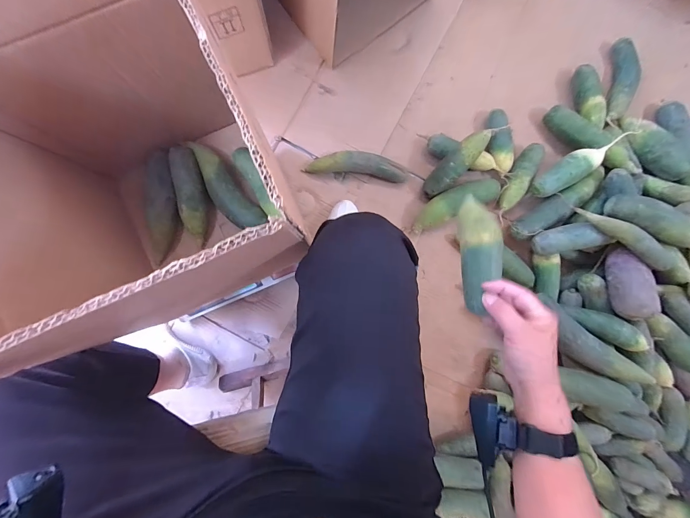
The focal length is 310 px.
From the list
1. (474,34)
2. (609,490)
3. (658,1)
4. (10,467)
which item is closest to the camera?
(10,467)

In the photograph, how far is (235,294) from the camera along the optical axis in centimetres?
73.5

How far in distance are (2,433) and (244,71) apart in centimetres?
77.4

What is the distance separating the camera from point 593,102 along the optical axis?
78.5cm

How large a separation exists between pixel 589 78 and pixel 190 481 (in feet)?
3.78

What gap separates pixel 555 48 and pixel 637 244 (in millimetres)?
554

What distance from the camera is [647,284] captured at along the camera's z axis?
2.241ft

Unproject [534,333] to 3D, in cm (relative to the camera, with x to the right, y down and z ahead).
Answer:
(20.4, 8.0, 34.0)

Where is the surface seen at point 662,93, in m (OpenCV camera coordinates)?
(0.928, -0.482, 0.917)

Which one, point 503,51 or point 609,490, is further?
point 503,51

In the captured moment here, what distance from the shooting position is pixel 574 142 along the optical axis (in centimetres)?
77.0

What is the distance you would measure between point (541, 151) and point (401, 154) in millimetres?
335

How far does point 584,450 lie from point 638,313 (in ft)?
1.06

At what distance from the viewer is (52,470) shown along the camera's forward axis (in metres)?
0.27

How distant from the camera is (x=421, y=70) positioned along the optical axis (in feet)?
2.61

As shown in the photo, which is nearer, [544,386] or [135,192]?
[544,386]

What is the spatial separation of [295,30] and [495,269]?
76.2 centimetres

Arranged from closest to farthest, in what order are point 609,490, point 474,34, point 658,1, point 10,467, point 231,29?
point 10,467, point 231,29, point 609,490, point 474,34, point 658,1

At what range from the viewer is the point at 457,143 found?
0.72 m

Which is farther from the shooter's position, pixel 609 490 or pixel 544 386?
pixel 609 490

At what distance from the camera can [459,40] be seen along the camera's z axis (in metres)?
0.81

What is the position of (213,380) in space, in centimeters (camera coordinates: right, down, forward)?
(-31.4, 28.9, 74.8)

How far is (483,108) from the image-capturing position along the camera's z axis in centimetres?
80.8
